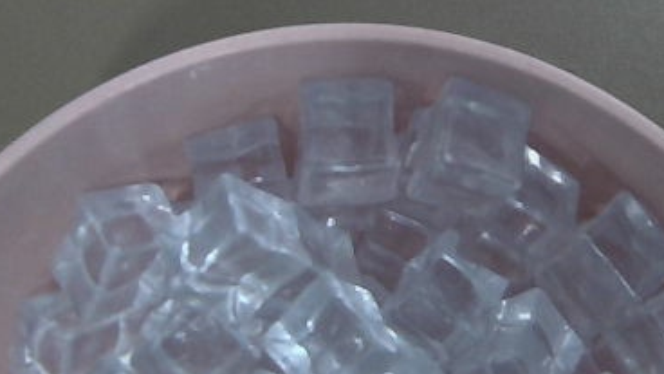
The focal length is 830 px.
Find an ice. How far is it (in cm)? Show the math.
Position in the image: (347, 143)
Endpoints: (300, 141), (396, 141)
Apparent size = 396 - 300 = 96 px
Physical size ≈ 2.2 cm
Depth = focal length × physical size / apparent size = 830 × 2.2 / 96 = 19.0 cm
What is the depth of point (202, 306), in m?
0.192
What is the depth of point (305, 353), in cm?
19.1
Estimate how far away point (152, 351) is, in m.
0.192
